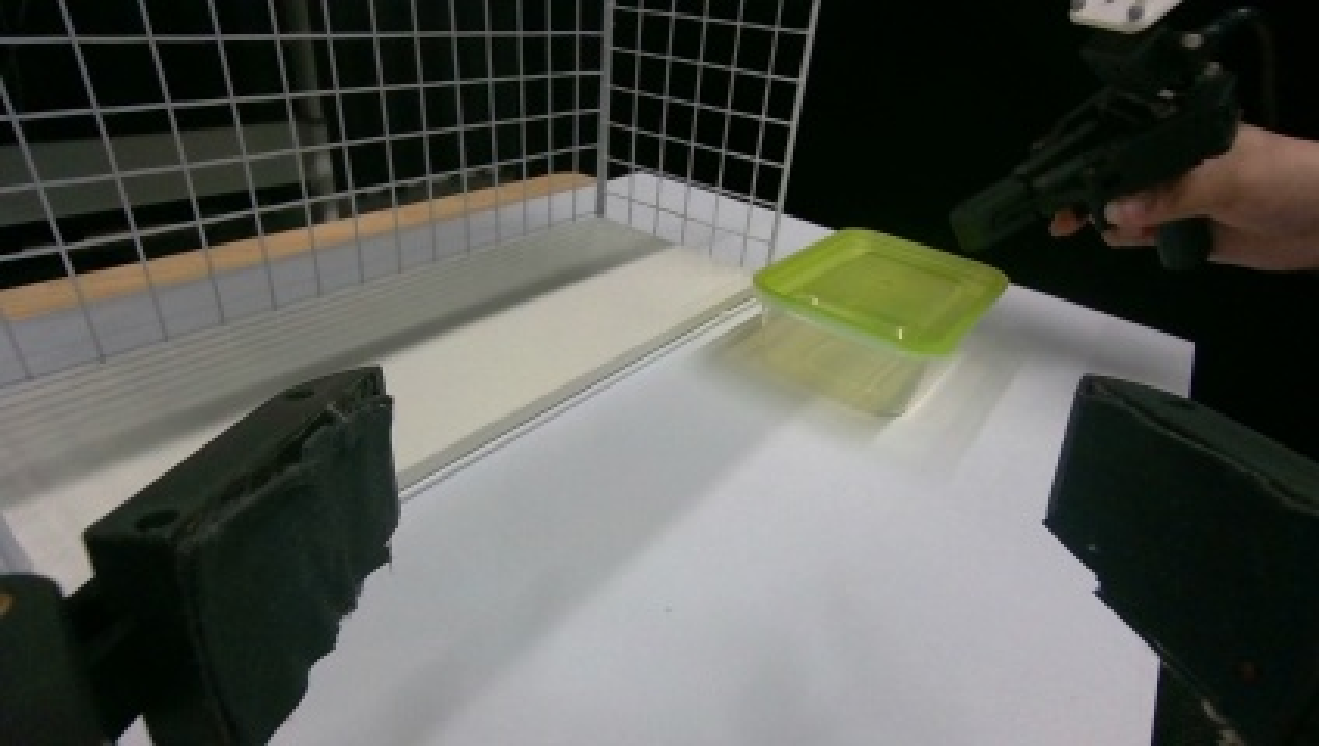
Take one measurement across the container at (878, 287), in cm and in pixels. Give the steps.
Real size ≈ 10.9 cm
Edge pixels: (753, 281), (956, 349)
Size in the image = sqrt((956 - 753)^2 + (349 - 281)^2) = 214 px
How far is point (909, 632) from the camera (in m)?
0.23
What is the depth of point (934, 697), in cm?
21.3
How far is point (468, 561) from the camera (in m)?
0.24
